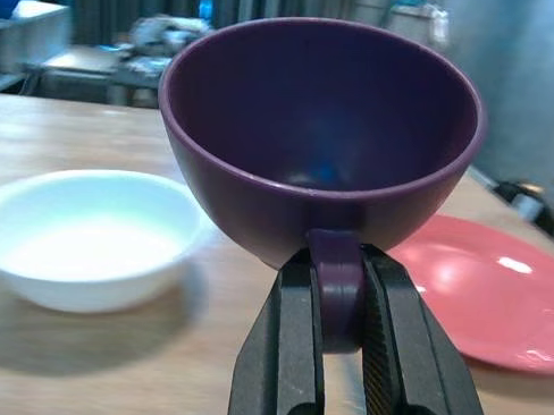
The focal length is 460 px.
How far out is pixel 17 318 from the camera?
0.960 feet

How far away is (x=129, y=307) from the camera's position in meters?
0.309

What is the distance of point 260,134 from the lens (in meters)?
0.177

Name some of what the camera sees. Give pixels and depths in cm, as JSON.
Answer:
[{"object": "cup", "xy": [322, 127], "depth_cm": 17.9}, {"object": "bowl", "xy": [90, 237], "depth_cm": 35.8}, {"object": "plate", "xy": [509, 294], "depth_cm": 37.9}]

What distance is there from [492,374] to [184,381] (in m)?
0.196

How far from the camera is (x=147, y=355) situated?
28.0 centimetres

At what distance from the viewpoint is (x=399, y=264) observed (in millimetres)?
92

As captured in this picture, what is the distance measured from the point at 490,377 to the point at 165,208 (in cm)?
26.5

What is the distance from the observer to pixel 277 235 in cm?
11.8

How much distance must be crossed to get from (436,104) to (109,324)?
24.6cm

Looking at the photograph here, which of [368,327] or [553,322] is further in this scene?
[553,322]

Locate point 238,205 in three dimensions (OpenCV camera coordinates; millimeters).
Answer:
(-10, -1, 115)

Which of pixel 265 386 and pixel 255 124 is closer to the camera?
pixel 265 386

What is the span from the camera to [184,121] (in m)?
0.139

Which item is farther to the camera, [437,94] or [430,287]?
[430,287]

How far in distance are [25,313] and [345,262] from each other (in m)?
0.273

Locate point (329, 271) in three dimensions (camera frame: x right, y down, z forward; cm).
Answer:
(1.1, 1.3, 9.3)

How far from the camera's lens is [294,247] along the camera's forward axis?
11.9cm
